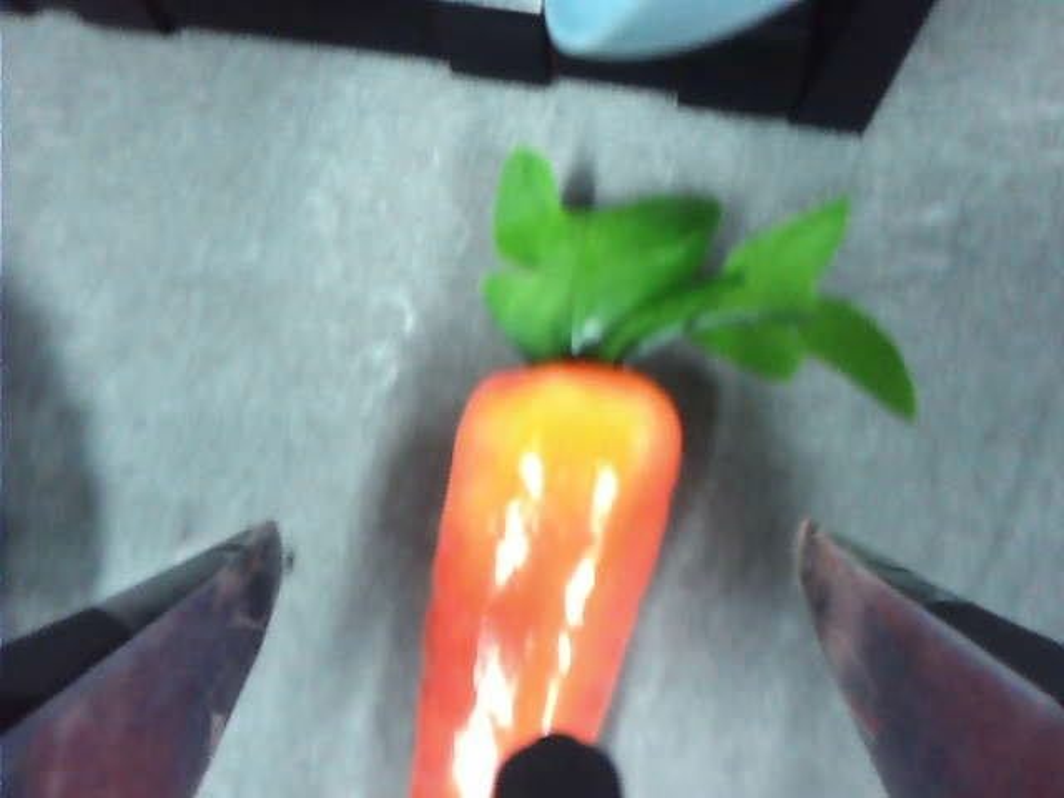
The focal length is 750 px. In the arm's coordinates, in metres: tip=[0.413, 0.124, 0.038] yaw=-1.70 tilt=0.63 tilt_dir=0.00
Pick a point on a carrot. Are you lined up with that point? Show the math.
Carrot: pixel (549, 567)
Spot straight below the gripper: (544, 541)
Gap right in the picture ≈ 0.002 m
Gap up in the picture ≈ -0.005 m
Picture right, in the arm's axes = (cos(yaw), sin(yaw)) = (cos(-1.70), sin(-1.70)) = (-0.129, -0.992)
Picture up, in the arm's axes = (-sin(yaw), cos(yaw)) = (0.992, -0.129)
Move = gap right * picture right + gap up * picture up = 0.002 * (-0.129, -0.992) + (-0.005) * (0.992, -0.129) = (-0.005, -0.001) m
Target = tip + move = (0.413, 0.124) + (-0.005, -0.001) = (0.408, 0.123) m
Distance to move = sqrt((-0.005)^2 + (-0.001)^2) = 0.005 m
Lined up (within 0.02 m)? 0.005 < 0.02, so yes
